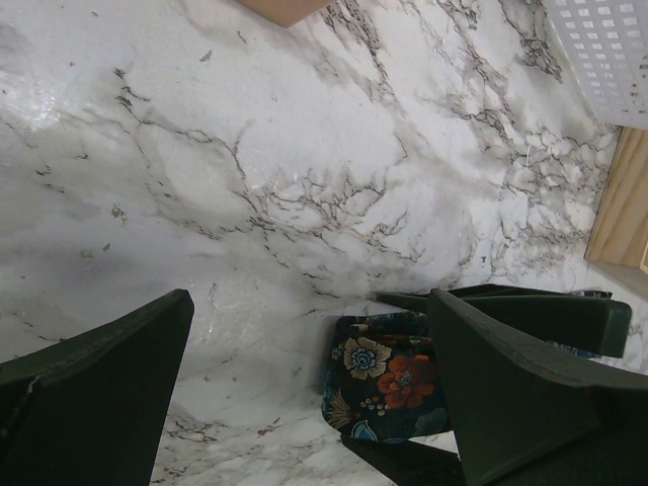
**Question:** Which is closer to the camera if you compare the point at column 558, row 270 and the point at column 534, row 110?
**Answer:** Between the point at column 558, row 270 and the point at column 534, row 110, the one more in the foreground is the point at column 534, row 110.

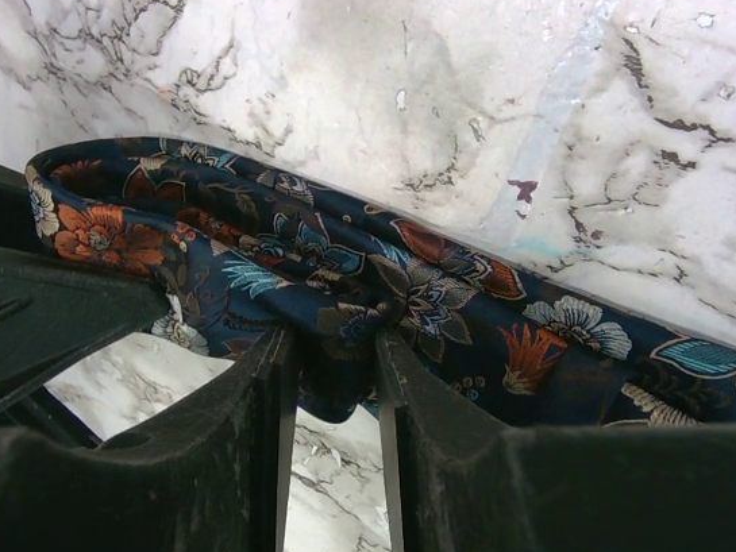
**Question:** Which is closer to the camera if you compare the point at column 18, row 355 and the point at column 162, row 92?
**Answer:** Between the point at column 18, row 355 and the point at column 162, row 92, the one more in the foreground is the point at column 18, row 355.

